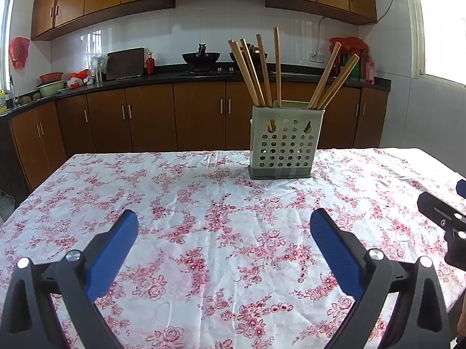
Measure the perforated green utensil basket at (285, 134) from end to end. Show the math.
Physical span ≈ 15.5 cm
Edge pixels: (284, 178), (288, 101)
Span in pixels = √((288 - 284)² + (178 - 101)²) = 77 px
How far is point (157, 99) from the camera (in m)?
1.456
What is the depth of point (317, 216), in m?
0.106
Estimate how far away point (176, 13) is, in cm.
167.0
